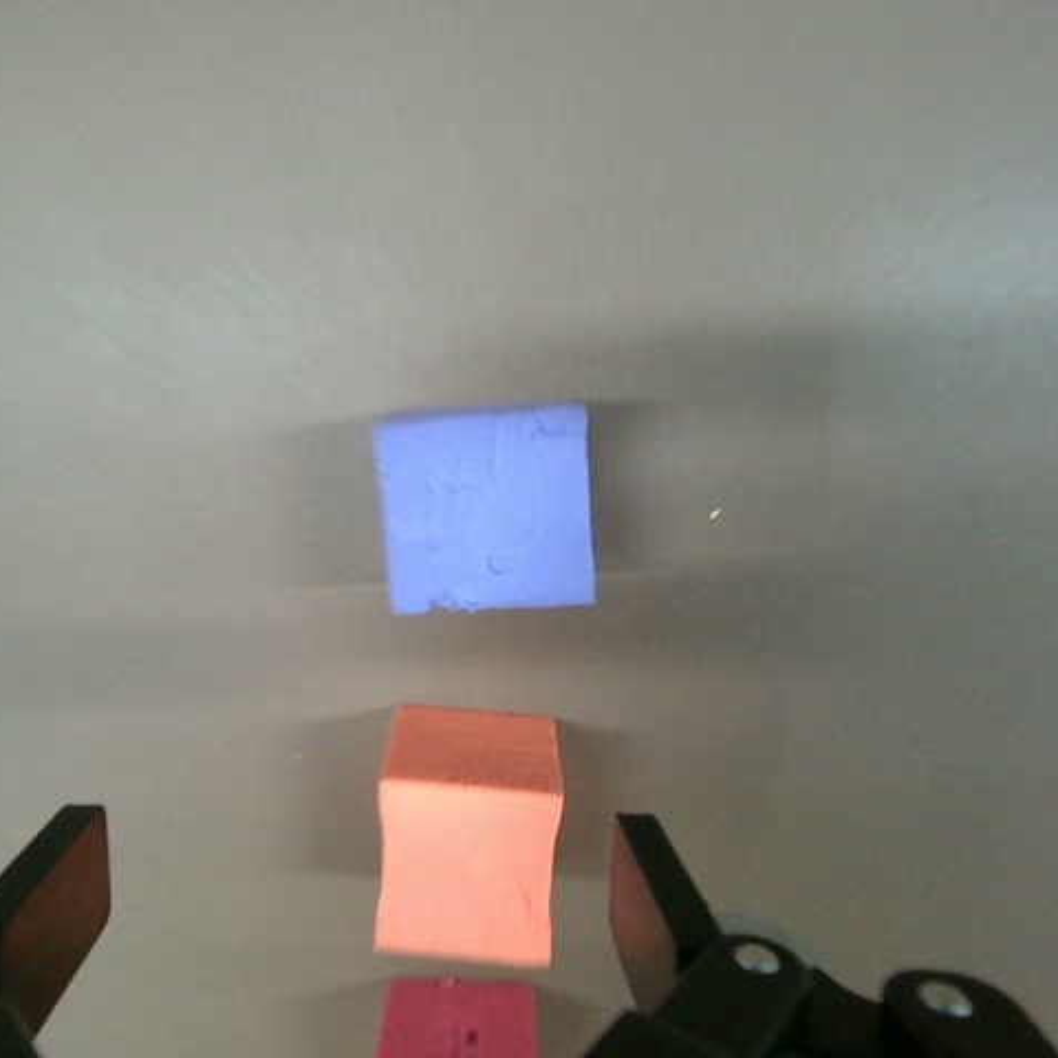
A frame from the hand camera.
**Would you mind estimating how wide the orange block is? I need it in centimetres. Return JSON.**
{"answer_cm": 5.6}

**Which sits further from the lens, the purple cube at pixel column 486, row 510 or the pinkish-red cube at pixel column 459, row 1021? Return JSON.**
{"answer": "pinkish-red cube"}

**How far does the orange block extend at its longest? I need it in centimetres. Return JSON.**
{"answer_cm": 8.4}

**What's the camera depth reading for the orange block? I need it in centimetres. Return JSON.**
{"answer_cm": 27.4}

